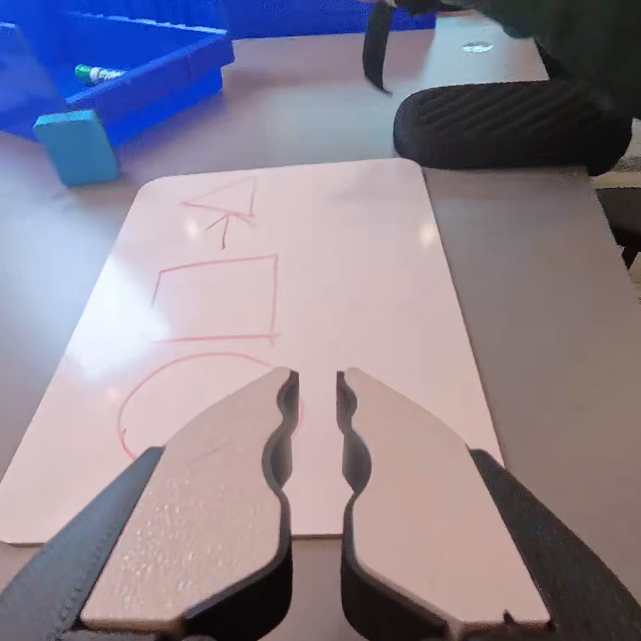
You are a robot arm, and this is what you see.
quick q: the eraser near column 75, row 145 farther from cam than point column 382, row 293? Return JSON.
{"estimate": true}
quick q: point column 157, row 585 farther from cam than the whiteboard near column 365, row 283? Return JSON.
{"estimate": false}
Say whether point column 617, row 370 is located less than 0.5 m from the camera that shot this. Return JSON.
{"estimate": true}
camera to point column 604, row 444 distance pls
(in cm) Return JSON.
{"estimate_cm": 20.0}
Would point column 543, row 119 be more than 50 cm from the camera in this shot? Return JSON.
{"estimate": false}
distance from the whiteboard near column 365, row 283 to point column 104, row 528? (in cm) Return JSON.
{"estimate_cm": 24.0}
